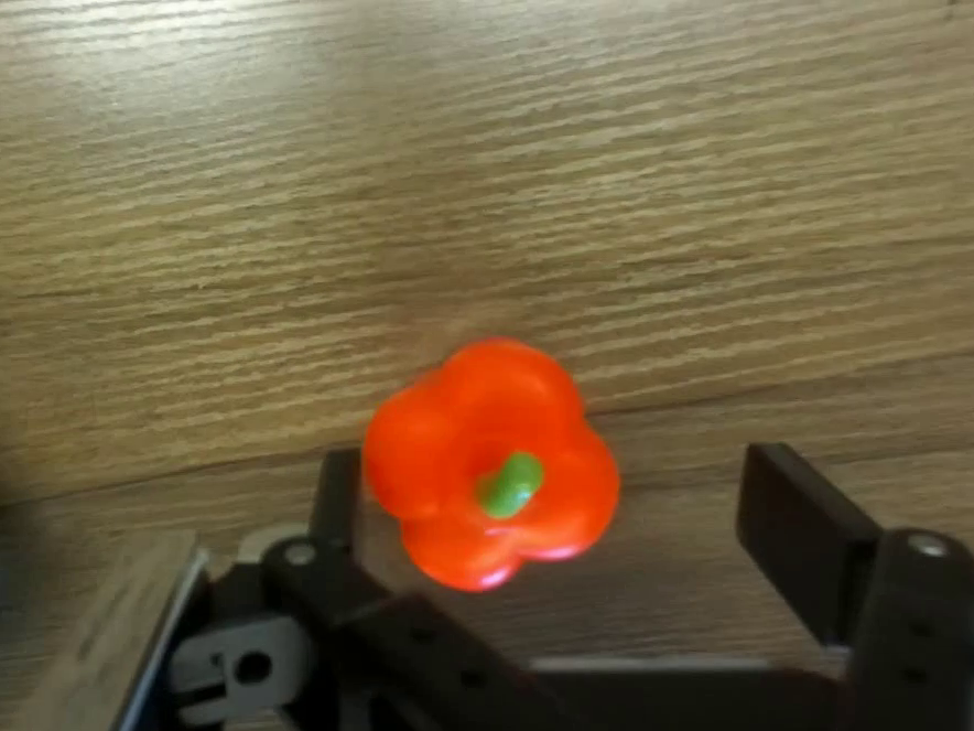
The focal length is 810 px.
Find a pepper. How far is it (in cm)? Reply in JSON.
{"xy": [480, 430], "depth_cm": 16.9}
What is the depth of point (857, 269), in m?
0.206
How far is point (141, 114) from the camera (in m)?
0.201
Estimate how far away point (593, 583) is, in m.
0.228
